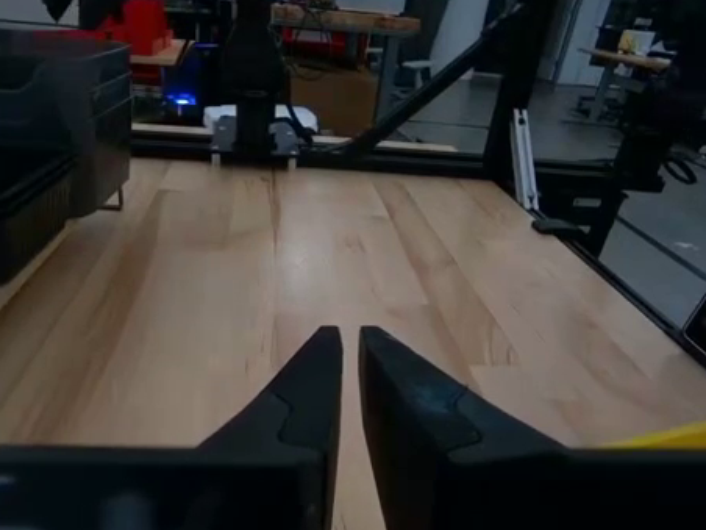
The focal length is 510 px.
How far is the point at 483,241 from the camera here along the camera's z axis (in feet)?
1.91

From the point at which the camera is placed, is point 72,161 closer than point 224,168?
Yes

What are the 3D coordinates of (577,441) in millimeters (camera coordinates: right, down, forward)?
(137, 109, 322)

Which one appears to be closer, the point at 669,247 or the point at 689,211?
the point at 669,247

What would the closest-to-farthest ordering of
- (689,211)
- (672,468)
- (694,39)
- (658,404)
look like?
1. (672,468)
2. (658,404)
3. (694,39)
4. (689,211)

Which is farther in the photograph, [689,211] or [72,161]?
[689,211]

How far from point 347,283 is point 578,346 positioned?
0.20 meters

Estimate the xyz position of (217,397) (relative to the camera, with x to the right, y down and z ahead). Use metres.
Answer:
(-0.085, 0.083, 0.310)

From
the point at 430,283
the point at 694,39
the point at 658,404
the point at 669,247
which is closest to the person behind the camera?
the point at 658,404

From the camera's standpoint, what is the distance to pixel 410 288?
465mm

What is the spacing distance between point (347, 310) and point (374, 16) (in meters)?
2.02

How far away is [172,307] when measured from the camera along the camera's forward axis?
15.33 inches

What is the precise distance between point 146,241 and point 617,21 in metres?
5.41

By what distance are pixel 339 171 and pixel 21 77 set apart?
41.8 centimetres

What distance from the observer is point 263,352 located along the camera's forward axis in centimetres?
35.6

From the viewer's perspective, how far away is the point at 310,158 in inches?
29.44

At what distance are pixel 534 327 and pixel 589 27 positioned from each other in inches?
210.98

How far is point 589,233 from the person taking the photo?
818 mm

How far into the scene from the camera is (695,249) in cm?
295.6

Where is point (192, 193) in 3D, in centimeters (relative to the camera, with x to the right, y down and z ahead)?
(-19.6, -8.8, 60.5)

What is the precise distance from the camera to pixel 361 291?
0.45m

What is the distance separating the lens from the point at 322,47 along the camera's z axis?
2.86 meters

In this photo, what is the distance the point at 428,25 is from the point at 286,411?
11.749ft
